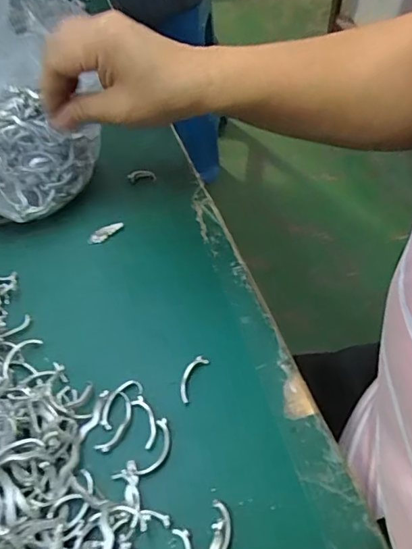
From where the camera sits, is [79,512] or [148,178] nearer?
[79,512]

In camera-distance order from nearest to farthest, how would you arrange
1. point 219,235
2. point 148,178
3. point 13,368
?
1. point 13,368
2. point 219,235
3. point 148,178

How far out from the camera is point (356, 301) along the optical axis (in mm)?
1200

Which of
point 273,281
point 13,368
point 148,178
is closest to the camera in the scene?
point 13,368

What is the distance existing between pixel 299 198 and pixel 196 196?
1.000 meters

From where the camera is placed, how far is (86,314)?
0.340 metres

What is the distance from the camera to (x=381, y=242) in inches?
50.01

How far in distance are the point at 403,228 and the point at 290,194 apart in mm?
311

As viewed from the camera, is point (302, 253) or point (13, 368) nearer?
point (13, 368)

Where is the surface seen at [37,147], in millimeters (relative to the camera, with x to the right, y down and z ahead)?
(-134, -101, 387)

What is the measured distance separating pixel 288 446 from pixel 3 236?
269mm

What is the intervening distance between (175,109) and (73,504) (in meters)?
0.247

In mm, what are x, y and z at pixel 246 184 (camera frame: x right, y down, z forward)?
(116, -260, 1417)

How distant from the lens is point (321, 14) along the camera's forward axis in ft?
6.808

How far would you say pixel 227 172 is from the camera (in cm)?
140.9

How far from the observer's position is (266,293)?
4.006ft

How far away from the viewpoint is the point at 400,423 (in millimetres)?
226

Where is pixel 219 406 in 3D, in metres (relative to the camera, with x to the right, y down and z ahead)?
(0.008, 0.079, 0.294)

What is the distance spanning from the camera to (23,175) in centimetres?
38.2

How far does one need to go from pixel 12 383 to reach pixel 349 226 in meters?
1.135

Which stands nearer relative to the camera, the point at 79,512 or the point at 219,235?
the point at 79,512

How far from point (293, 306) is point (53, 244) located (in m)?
0.900

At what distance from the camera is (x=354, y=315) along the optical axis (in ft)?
3.874
